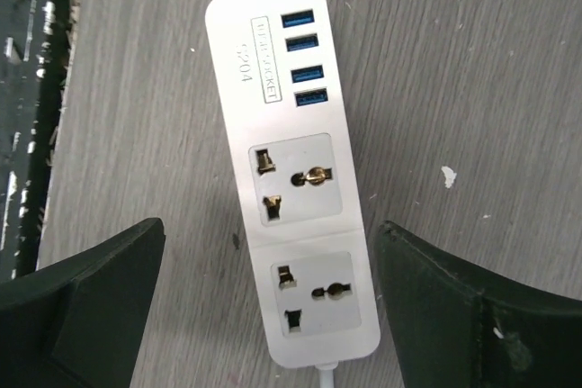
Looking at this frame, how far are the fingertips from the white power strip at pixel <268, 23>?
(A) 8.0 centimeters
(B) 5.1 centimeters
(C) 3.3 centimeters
A

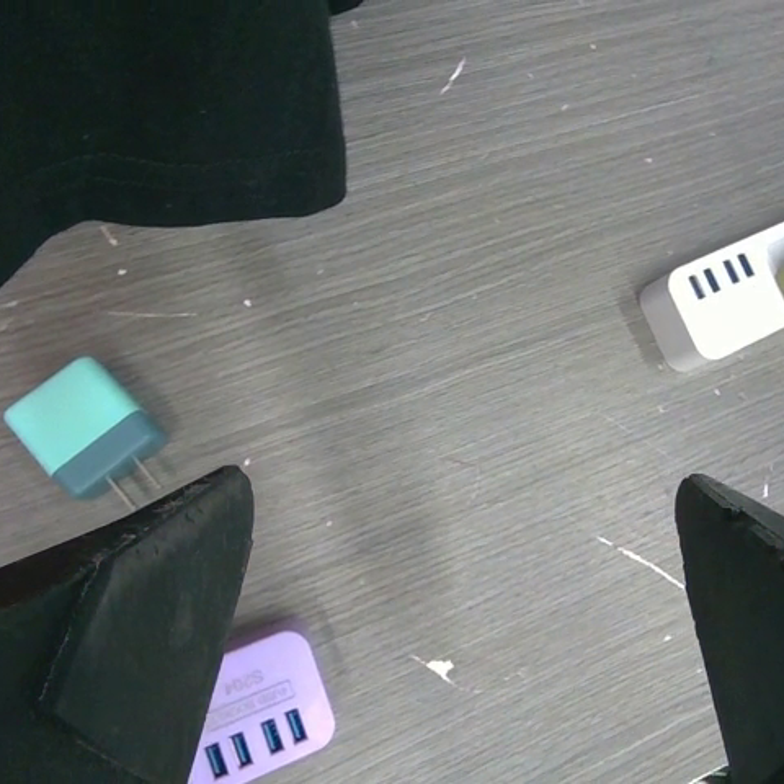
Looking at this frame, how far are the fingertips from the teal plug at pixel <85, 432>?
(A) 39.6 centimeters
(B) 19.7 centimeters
B

